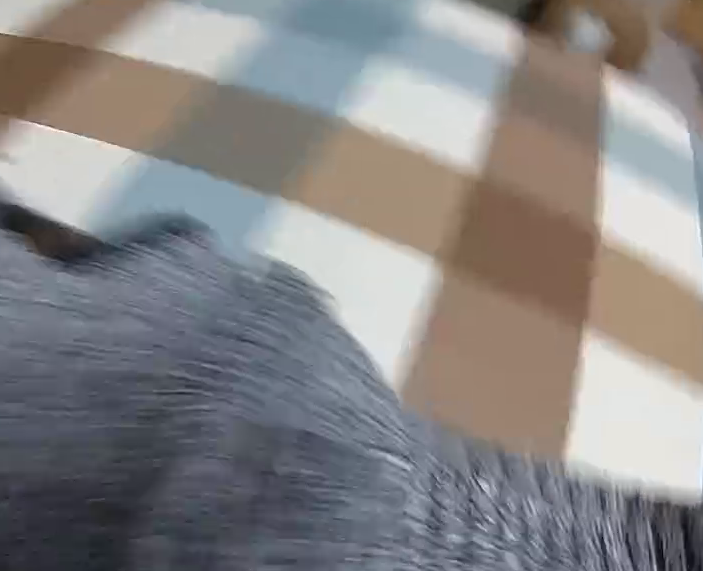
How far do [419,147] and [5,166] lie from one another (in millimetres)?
179

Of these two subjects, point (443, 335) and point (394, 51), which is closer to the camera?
point (443, 335)

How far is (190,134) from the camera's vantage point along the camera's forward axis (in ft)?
0.833

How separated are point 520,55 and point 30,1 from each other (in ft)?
0.960

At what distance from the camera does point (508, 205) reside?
0.262 m

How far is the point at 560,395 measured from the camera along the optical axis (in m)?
0.217

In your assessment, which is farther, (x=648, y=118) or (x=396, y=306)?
(x=648, y=118)

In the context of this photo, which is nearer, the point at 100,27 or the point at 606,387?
the point at 606,387

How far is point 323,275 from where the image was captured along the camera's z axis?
225 millimetres

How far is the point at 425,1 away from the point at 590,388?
0.269 metres

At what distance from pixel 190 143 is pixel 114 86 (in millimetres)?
57

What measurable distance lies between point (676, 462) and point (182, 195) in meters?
0.220

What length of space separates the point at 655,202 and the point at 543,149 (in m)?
0.065

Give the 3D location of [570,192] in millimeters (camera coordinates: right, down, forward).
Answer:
(103, -47, 278)

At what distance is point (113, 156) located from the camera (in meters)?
0.240

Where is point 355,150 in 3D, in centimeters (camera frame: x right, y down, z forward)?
(0.2, -5.9, 26.4)

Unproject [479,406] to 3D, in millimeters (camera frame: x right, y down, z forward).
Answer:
(45, 41, 208)

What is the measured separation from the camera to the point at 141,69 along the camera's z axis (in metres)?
0.276

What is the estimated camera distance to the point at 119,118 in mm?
254

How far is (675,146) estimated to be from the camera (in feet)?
1.090

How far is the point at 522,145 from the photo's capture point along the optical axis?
29.0cm
